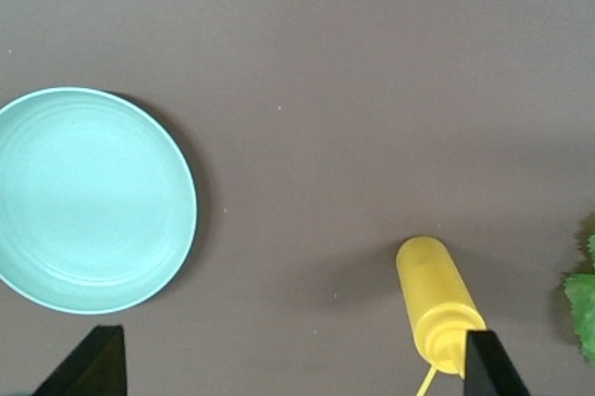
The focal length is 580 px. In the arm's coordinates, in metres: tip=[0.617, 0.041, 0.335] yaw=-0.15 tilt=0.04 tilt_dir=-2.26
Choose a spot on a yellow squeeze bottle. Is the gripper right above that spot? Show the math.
Yellow squeeze bottle: pixel (443, 313)
Spot straight below the gripper: (329, 144)
Error right in the image: about 0.076 m
Error up in the image: about -0.091 m
Image right, in the arm's axes = (cos(yaw), sin(yaw)) = (cos(-0.15), sin(-0.15)) = (0.989, -0.149)
Image up, in the arm's axes = (-sin(yaw), cos(yaw)) = (0.149, 0.989)
Move = error right * image right + error up * image up = 0.076 * (0.989, -0.149) + (-0.091) * (0.149, 0.989) = (0.062, -0.101) m
Target = tip + move = (0.617, 0.041) + (0.062, -0.101) = (0.679, -0.060) m
Length of the move = sqrt(0.062^2 + (-0.101)^2) = 0.119 m
Lined up (within 0.02 m)? 0.119 >= 0.02, so no
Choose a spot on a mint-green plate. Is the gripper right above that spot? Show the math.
Mint-green plate: pixel (81, 193)
Spot straight below the gripper: (329, 144)
Error right in the image: about -0.216 m
Error up in the image: about -0.041 m
Image right, in the arm's axes = (cos(yaw), sin(yaw)) = (cos(-0.15), sin(-0.15)) = (0.989, -0.149)
Image up, in the arm's axes = (-sin(yaw), cos(yaw)) = (0.149, 0.989)
Move = error right * image right + error up * image up = -0.216 * (0.989, -0.149) + (-0.041) * (0.149, 0.989) = (-0.220, -0.008) m
Target = tip + move = (0.617, 0.041) + (-0.220, -0.008) = (0.397, 0.033) m
Length of the move = sqrt((-0.220)^2 + (-0.008)^2) = 0.220 m
Lined up (within 0.02 m)? 0.220 >= 0.02, so no
